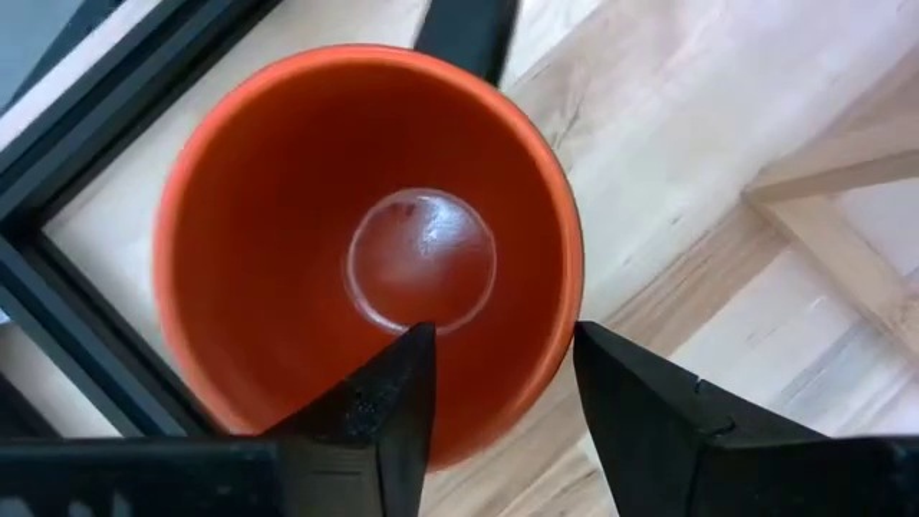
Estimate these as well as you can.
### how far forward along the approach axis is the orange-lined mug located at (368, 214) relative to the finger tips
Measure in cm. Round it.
4

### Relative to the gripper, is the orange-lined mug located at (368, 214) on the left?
yes

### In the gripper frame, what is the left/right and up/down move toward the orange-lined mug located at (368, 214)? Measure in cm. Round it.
left: 4 / up: 2

